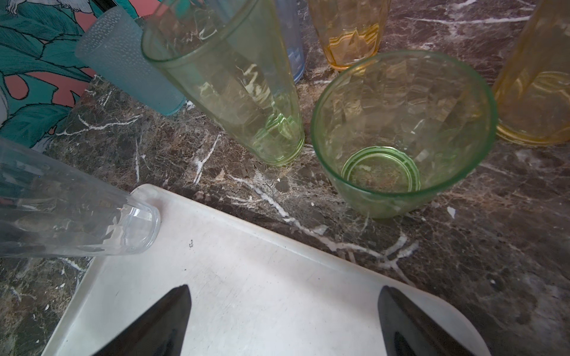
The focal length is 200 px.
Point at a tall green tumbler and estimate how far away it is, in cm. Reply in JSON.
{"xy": [212, 45], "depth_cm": 9.7}
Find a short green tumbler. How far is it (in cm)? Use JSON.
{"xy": [404, 122], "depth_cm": 15.0}
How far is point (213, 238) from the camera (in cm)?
21.8
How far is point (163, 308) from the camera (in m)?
0.077
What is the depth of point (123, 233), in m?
0.213
